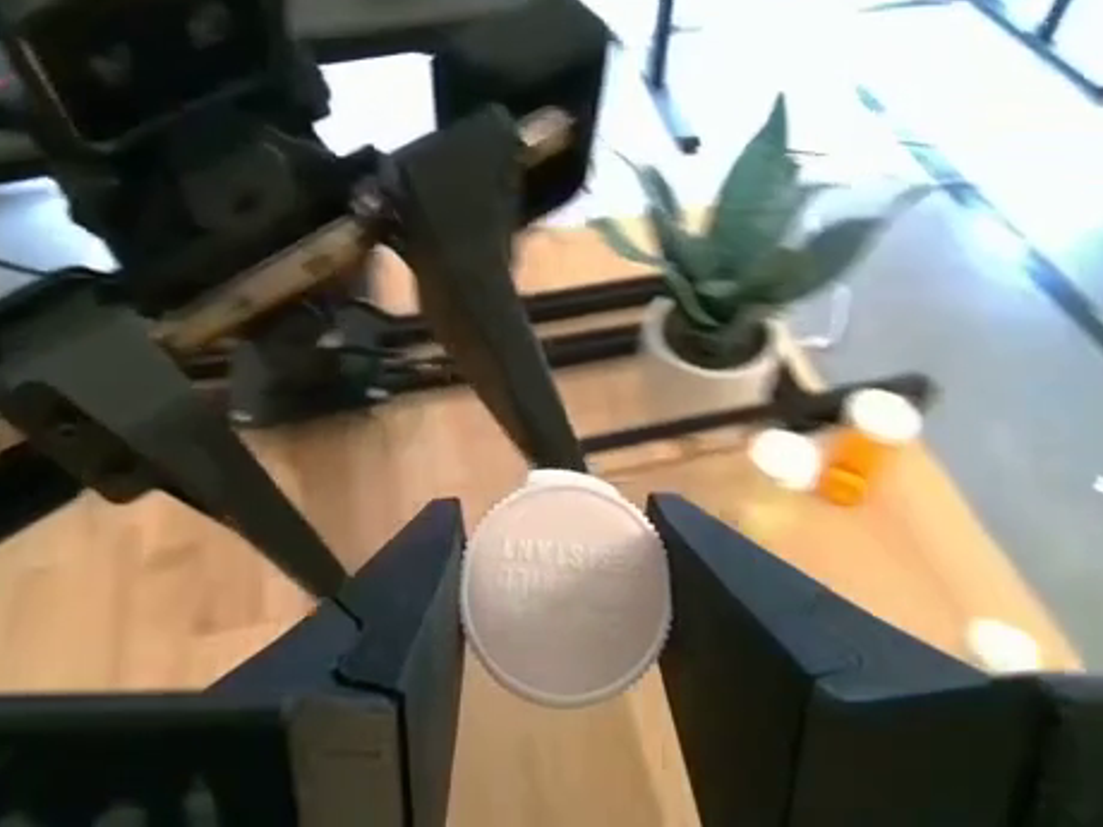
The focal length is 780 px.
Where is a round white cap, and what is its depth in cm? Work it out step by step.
Location: (883, 415)
Edges: (847, 401), (920, 431)
Size in pixels = sqrt((920 - 847)^2 + (431 - 401)^2) = 79 px
Real size ≈ 3.4 cm
Depth = focal length * real size / size in pixels = 780 * 3.4 / 79 = 33.6 cm
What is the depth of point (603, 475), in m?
0.575
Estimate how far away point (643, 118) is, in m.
2.555
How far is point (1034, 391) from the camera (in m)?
1.725
